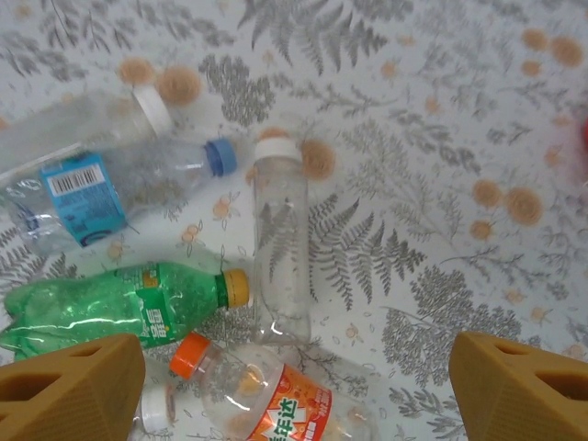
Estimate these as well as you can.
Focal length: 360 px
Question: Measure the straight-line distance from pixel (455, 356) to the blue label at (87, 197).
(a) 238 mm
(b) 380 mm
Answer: a

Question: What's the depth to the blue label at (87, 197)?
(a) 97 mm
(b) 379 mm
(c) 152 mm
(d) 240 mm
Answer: d

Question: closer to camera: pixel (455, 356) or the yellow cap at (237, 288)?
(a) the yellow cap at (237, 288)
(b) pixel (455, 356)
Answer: b

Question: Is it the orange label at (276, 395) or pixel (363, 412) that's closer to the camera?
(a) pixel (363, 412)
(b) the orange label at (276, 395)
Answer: b

